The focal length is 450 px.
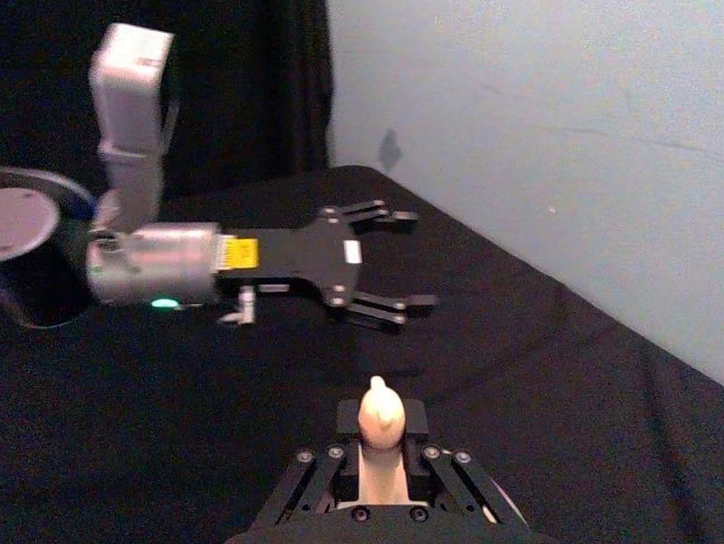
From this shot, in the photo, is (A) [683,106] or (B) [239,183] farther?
(B) [239,183]

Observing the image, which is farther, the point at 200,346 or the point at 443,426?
the point at 200,346

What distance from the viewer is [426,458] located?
0.132 meters

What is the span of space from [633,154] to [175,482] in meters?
0.462

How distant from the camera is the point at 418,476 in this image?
0.130 m

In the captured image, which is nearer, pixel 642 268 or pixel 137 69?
pixel 137 69

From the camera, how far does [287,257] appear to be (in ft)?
1.005

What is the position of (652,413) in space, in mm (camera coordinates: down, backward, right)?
(114, -360, 234)

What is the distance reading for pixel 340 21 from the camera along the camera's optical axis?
766 millimetres

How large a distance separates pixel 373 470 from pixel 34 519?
27.5cm

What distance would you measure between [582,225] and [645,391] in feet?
0.579

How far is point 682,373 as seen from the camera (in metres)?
0.394

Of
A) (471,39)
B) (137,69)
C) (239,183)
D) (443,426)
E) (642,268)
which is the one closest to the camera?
(137,69)

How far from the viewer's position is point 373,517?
97 millimetres

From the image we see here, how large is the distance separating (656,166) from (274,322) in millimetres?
379

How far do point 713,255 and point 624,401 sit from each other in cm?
14.2

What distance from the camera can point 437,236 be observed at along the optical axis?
600 millimetres

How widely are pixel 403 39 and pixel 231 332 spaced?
0.474 meters

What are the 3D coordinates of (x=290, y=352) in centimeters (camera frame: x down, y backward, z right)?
(7.5, -41.9, -6.7)

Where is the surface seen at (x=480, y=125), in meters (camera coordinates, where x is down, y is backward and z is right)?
(-0.182, -0.558, 0.147)

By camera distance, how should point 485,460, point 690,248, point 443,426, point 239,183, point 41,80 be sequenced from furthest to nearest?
point 239,183, point 41,80, point 690,248, point 443,426, point 485,460

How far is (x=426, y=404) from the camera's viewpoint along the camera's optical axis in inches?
14.56

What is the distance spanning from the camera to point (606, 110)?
41.4 centimetres
